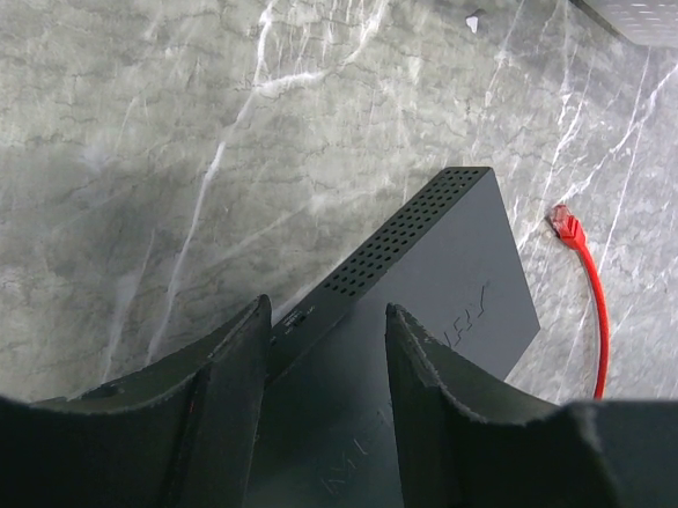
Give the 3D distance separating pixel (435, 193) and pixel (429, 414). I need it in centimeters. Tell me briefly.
The segment joining pixel (435, 193) and pixel (429, 414) has a length of 13.5 cm.
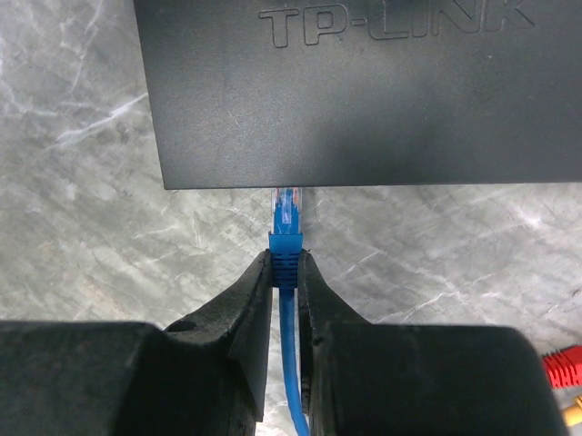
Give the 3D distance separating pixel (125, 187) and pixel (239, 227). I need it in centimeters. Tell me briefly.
The segment joining pixel (125, 187) and pixel (239, 227) has a length of 5.5 cm.
